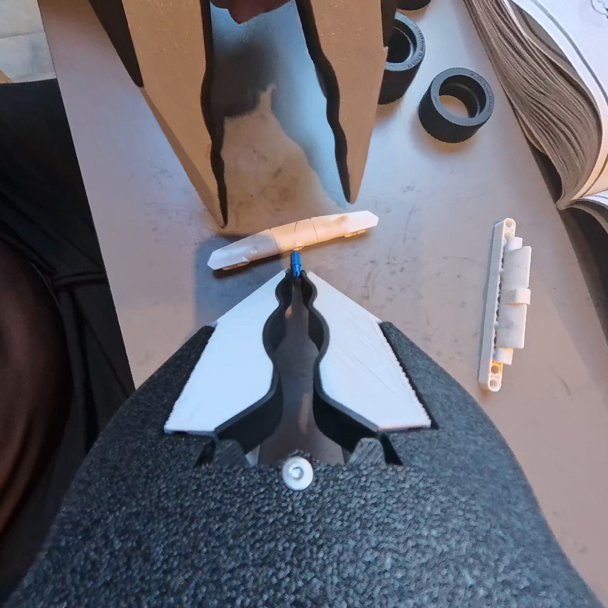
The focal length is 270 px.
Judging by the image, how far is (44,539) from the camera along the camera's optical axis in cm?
18.7

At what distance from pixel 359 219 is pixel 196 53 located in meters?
0.102

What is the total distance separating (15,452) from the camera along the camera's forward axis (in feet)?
0.584

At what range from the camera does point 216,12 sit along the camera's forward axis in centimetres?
17.3

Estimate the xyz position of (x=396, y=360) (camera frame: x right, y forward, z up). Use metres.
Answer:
(0.028, 0.083, -0.017)

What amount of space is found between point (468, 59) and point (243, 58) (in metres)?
0.156

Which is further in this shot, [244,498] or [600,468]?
[600,468]

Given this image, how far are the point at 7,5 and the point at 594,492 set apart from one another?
1.757 metres

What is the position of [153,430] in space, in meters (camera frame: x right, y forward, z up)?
(-0.035, 0.063, -0.029)

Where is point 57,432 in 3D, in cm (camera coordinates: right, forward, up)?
(-18.9, 20.4, -9.8)

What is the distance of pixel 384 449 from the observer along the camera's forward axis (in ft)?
0.204

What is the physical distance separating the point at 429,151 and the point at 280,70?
11.0 centimetres

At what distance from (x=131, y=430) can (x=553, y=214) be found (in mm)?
250

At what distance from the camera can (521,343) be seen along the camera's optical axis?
0.140 m

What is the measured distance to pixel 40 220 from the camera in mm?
235

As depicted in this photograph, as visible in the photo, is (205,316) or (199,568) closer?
(199,568)

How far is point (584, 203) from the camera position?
0.550 ft

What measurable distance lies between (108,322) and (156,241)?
0.128 metres

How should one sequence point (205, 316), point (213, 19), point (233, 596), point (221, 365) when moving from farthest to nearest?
point (213, 19) → point (205, 316) → point (221, 365) → point (233, 596)

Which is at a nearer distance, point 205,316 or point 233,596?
point 233,596

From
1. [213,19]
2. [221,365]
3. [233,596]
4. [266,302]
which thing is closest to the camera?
[233,596]

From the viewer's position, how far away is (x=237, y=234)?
0.511ft

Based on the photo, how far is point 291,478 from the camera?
0.055m
